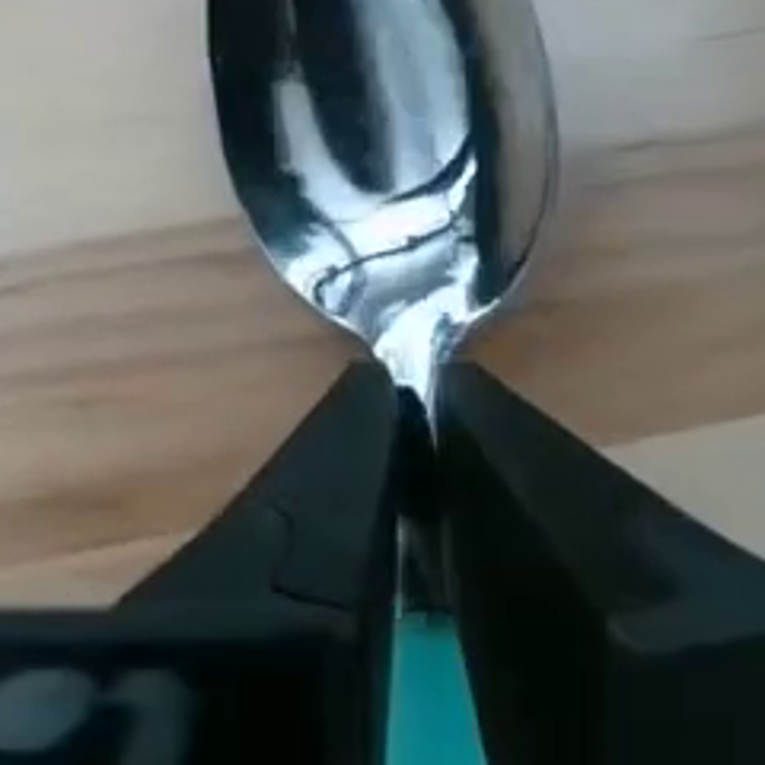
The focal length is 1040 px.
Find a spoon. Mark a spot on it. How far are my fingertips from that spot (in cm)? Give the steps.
Where the fingertips would meet: pixel (428, 414), depth ~ 11.0 cm
Spoon: pixel (377, 49), depth ~ 10.8 cm
Ahead = object depth - fingertip depth = 10.8 - 11.0 = -0.2 cm
Right of the fingertips ~ -0.5 cm
Down from the fingertips ~ -3.8 cm
Total distance = sqrt(ahead**2 + right**2 + down**2) = sqrt((-0.2)**2 + (-0.5)**2 + (-3.8)**2) = 3.8 cm
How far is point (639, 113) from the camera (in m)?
0.120
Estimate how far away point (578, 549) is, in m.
0.067
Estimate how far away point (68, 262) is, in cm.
12.6
